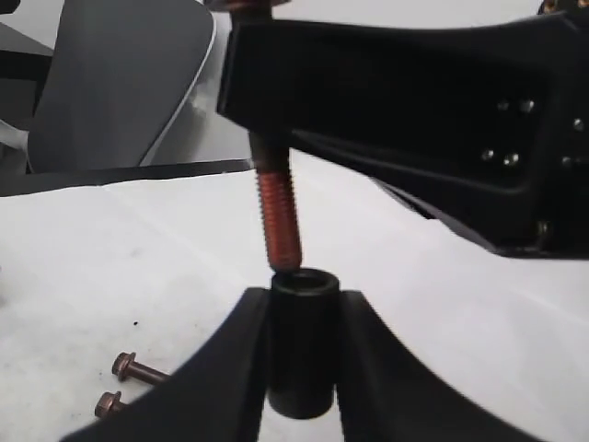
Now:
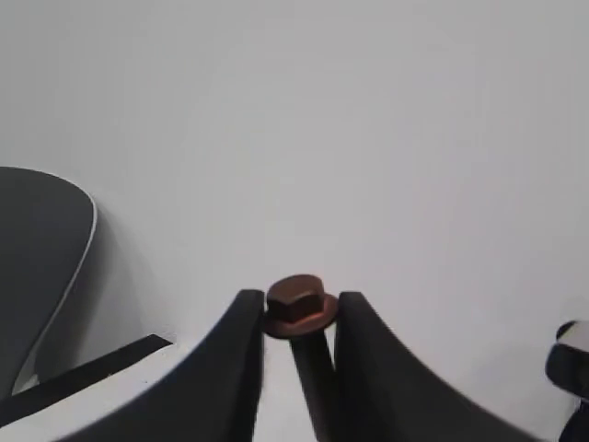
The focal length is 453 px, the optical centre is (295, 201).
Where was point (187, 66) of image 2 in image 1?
out of view
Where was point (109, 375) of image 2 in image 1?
[221, 171]
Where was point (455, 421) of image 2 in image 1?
on the gripper
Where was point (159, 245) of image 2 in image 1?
hidden
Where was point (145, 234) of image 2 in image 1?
hidden
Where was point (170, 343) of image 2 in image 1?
hidden
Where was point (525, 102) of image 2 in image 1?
out of view
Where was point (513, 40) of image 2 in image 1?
out of view
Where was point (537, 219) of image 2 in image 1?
out of view
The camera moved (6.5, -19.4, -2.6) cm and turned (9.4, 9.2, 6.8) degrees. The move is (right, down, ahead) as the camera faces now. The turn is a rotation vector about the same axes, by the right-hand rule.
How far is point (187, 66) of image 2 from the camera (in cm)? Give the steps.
Same point in image 1: out of view, so can't triangulate
Estimated depth ≈ 83.7 cm
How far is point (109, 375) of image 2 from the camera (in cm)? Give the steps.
Same point in image 1: (221, 171)
Lens distortion: small
With the camera's turn undone = (221, 171) rotated by (-9.4, -9.2, -6.8) degrees = (144, 260)
Shift in y = 260 - 375 = -115 px
Pixels from centre = 260 - 201 = 59 px
Depth = (focal length × move down - pixels from centre × move ahead) / shift = (453 × (-19.4) - 59 × (-2.6)) / (-115) = (-8788.2 - (-153.4)) / (-115) = -8634.8 / (-115) = 75.1 cm
